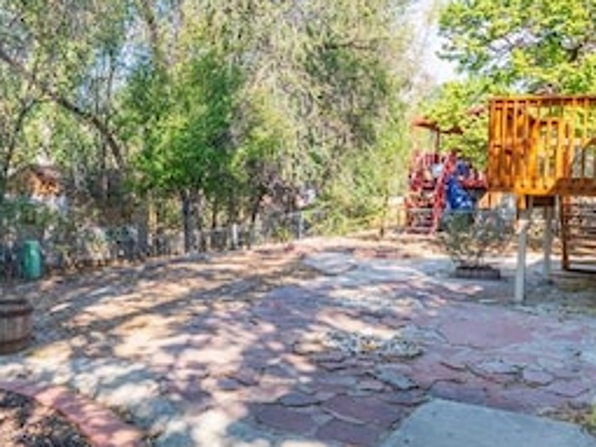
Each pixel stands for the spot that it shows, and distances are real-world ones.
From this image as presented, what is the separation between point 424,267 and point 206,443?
7.25 meters

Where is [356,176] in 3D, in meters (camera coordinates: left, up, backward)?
(-1.31, 1.21, -15.57)

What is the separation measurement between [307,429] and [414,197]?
535 inches

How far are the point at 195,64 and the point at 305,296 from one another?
5.68 metres

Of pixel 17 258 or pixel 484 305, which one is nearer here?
pixel 484 305

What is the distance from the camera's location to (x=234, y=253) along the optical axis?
12444mm

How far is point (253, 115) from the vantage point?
12673mm

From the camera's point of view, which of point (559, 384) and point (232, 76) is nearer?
point (559, 384)

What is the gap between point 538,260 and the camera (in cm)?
1255

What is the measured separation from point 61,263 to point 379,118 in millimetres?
8226

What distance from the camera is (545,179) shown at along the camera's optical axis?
26.7 feet

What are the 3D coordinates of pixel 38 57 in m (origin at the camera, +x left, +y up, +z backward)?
(4.26, 2.73, -9.38)

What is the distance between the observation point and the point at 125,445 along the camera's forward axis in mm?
3621

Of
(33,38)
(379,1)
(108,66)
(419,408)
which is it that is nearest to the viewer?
(419,408)

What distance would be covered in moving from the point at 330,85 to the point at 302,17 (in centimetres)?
171

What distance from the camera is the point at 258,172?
48.6 feet

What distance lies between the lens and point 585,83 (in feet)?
48.7

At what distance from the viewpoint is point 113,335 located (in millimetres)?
5967

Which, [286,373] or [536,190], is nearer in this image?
[286,373]

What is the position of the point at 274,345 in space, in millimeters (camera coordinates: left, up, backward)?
(258, -1078, -5673)

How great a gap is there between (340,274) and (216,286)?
6.54 ft

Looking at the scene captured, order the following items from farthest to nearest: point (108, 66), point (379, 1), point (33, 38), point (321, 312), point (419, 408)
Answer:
point (379, 1), point (108, 66), point (33, 38), point (321, 312), point (419, 408)

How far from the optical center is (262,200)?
16.7 m
